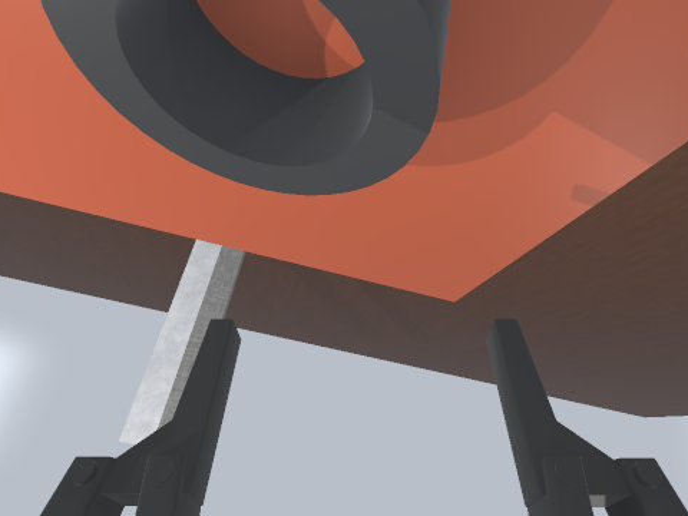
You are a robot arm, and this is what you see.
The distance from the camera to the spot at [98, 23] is 11.7 centimeters.
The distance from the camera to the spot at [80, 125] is 24.6 centimeters.
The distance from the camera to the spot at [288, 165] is 16.0 centimeters.
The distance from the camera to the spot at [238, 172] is 17.1 centimeters.
